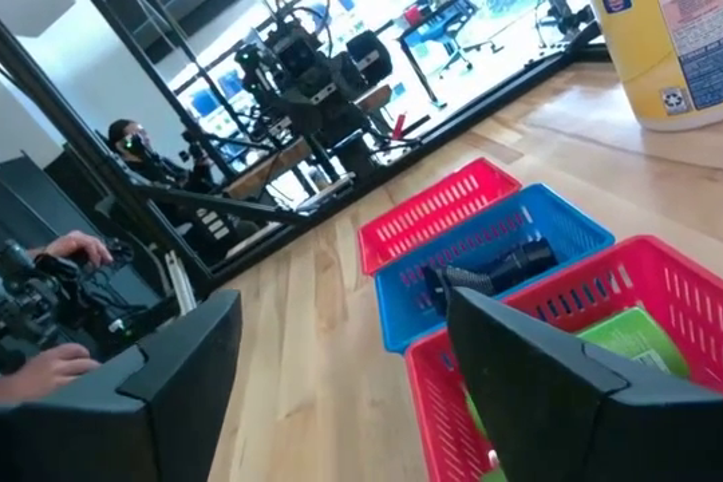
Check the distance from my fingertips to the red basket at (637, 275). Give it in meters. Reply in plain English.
0.218 metres.

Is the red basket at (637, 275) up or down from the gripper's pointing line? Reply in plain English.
Shift down.

